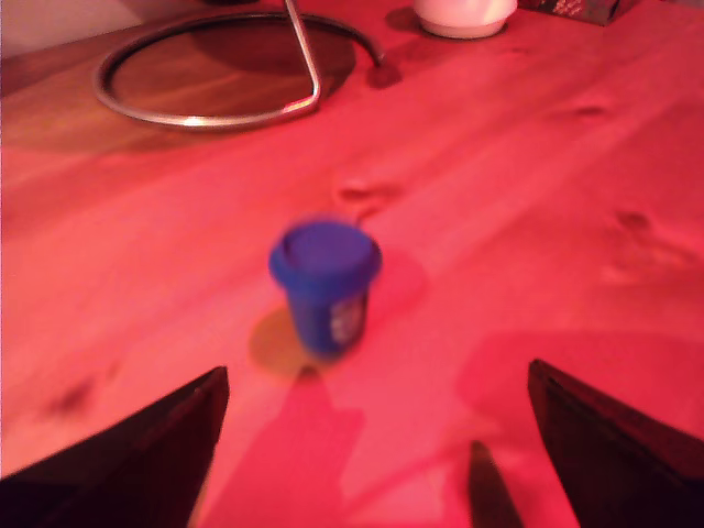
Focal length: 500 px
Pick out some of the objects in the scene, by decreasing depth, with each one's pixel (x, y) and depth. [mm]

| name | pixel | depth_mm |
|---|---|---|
| metal ring stand | [105, 72] | 337 |
| blue plastic cup | [326, 268] | 145 |

